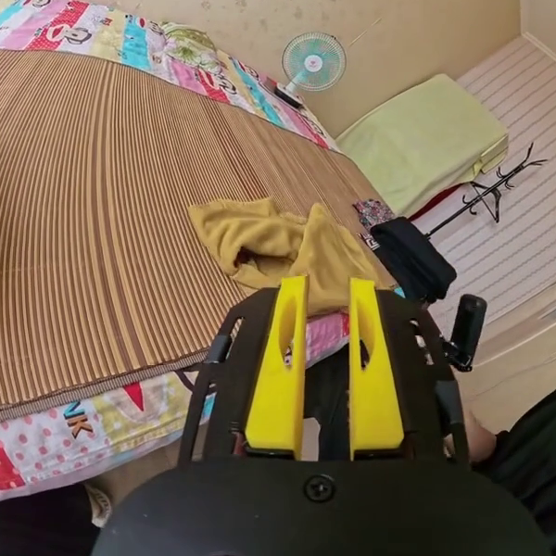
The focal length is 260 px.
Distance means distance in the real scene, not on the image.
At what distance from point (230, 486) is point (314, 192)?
2.889 ft

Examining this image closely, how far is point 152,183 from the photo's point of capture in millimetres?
426

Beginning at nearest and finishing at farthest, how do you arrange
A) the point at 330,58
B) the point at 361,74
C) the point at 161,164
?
the point at 161,164
the point at 330,58
the point at 361,74

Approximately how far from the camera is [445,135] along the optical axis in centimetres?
173.4

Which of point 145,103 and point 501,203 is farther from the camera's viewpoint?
point 501,203

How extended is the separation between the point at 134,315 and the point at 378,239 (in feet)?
2.70

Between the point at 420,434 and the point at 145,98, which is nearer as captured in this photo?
the point at 420,434

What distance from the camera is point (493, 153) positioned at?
1652mm

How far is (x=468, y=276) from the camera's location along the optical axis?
2133 millimetres

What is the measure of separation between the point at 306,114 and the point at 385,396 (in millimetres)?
1769

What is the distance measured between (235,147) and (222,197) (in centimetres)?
26.2

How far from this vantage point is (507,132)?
1461mm

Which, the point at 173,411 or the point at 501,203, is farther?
the point at 501,203

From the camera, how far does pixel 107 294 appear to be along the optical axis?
0.939 feet

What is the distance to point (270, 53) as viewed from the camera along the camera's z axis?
4.359 feet

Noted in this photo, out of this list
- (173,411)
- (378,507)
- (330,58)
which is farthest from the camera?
(330,58)

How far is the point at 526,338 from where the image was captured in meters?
1.18

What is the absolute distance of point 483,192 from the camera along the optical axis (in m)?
1.83

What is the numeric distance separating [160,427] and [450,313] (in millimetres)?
2747

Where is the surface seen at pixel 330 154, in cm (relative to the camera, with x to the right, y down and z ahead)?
(25.0, -64.2, 124.9)

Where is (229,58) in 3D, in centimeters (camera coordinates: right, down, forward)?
(-34.6, -125.0, 121.0)

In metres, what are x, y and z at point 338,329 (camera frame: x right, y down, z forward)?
(0.122, 0.106, 0.518)

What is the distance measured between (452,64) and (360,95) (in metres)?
1.17
